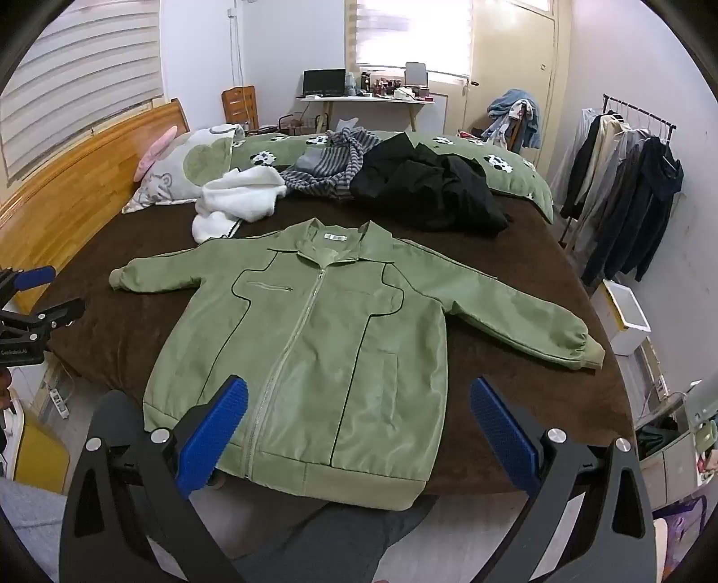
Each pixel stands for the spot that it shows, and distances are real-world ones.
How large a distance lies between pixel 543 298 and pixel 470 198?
1.113ft

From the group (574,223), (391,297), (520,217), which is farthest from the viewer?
(574,223)

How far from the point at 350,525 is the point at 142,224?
1250 millimetres

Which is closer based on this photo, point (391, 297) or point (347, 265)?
point (391, 297)

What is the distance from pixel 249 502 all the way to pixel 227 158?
1.288 meters

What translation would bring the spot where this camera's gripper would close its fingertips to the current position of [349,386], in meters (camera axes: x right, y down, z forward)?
(-0.013, 0.101, 0.293)

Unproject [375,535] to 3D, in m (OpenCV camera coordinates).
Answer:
(0.028, 0.361, 0.307)

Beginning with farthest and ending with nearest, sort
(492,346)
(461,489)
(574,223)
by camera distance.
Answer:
(574,223), (492,346), (461,489)

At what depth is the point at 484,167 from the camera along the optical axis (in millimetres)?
937

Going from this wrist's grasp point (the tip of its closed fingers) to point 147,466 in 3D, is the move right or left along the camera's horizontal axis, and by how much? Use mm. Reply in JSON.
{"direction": "left", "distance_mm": 61}

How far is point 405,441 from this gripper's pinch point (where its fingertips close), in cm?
29.1

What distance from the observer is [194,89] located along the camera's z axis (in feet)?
4.398

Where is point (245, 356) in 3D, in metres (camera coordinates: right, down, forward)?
(-0.198, 0.101, 0.454)

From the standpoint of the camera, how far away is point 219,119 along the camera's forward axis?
177.9cm

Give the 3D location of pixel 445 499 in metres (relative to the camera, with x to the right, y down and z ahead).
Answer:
(0.255, 0.580, 0.619)

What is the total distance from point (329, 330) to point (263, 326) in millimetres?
132

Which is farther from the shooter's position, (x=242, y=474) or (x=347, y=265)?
(x=347, y=265)

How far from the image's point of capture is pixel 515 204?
2.992ft

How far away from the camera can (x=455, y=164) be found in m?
0.707

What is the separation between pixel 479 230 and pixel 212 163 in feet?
3.579

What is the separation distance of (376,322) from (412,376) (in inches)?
5.29

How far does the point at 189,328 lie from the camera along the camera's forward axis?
0.489m

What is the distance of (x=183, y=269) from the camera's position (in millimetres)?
635

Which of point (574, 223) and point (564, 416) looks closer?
point (564, 416)

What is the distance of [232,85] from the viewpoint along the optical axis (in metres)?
1.761

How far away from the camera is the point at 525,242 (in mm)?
747

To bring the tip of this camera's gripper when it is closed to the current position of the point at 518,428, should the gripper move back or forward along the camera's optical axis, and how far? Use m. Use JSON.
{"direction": "back", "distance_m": 0.055}
